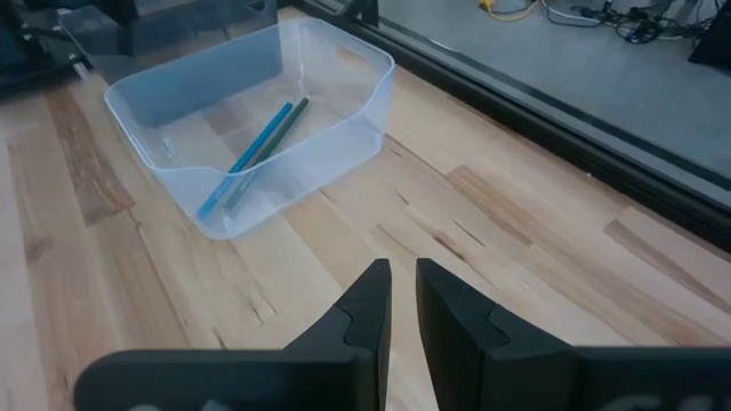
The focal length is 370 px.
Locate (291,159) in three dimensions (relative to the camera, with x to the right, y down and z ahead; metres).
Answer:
(-0.054, -0.036, 0.268)

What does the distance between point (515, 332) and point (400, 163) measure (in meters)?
0.277

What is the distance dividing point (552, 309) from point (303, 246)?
6.92 inches

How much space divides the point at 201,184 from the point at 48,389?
14.8cm

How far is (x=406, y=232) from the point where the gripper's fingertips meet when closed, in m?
0.174

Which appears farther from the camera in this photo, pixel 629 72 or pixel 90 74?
pixel 629 72

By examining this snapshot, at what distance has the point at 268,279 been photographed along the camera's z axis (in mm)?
260

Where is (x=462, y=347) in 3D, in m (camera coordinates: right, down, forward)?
(0.018, 0.026, 0.068)

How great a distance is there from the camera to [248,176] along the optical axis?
0.249 m

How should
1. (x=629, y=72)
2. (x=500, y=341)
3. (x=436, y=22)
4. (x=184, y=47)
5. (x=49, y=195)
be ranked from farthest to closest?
(x=436, y=22)
(x=629, y=72)
(x=184, y=47)
(x=49, y=195)
(x=500, y=341)

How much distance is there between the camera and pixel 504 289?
24.7 cm

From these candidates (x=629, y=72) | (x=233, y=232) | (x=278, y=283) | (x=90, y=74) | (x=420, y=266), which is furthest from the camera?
(x=629, y=72)

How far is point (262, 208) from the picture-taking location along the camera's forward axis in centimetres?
28.6

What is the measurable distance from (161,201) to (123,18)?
0.202m

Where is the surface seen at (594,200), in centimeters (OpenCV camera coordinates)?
(18.3, -0.7, 29.6)

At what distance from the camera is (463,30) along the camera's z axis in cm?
251.5

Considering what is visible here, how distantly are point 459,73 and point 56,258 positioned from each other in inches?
15.86

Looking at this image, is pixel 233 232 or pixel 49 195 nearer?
pixel 233 232

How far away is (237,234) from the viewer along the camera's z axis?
0.939 feet

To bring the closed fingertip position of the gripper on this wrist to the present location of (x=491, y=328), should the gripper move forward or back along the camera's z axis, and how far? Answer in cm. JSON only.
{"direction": "back", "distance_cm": 4.5}

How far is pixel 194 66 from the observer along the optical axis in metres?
0.327

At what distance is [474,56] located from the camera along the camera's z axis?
226.2 centimetres

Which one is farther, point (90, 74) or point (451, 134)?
point (90, 74)

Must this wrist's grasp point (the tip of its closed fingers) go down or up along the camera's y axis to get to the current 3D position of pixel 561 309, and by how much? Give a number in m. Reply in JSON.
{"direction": "down", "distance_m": 0.047}

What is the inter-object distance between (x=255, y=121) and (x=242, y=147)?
4.1 centimetres

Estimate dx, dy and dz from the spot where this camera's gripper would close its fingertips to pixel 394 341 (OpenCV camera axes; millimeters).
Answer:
(6, 63, 118)

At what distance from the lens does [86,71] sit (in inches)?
18.16
